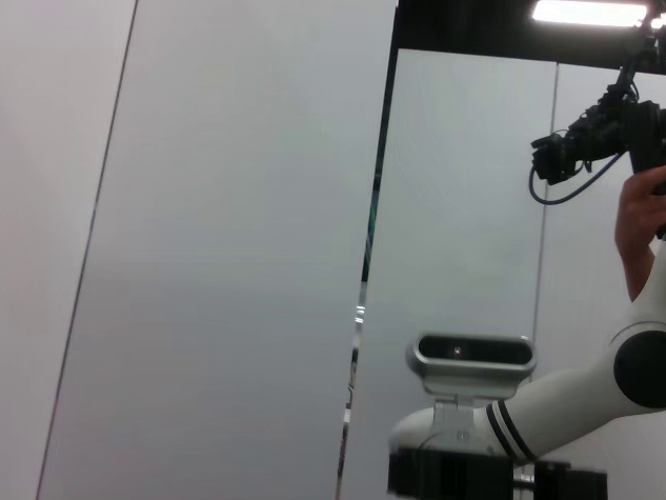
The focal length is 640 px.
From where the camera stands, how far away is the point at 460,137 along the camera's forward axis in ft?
3.526

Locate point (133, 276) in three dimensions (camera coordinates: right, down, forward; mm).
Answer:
(-259, 34, 830)

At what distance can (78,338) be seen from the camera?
0.810m

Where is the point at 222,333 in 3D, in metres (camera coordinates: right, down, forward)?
(-0.142, 0.107, 0.820)

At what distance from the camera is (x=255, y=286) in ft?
2.727

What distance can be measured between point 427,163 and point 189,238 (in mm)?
438

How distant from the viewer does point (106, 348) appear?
0.810 meters

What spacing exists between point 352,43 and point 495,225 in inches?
15.03

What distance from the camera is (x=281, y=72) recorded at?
890 mm

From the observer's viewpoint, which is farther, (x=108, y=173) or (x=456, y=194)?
(x=456, y=194)

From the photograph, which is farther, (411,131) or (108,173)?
(411,131)

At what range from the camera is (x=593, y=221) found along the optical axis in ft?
3.589

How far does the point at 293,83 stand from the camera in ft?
2.909

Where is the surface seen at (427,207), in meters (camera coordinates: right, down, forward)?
(0.157, -0.070, 1.064)

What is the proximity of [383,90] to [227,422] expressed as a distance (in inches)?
19.15

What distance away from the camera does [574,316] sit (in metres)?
1.057

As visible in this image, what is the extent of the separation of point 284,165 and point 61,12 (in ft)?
1.054

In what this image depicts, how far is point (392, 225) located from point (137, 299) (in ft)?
1.423

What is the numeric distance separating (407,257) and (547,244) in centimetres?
23.6

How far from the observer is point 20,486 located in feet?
2.420

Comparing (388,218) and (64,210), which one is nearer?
(64,210)
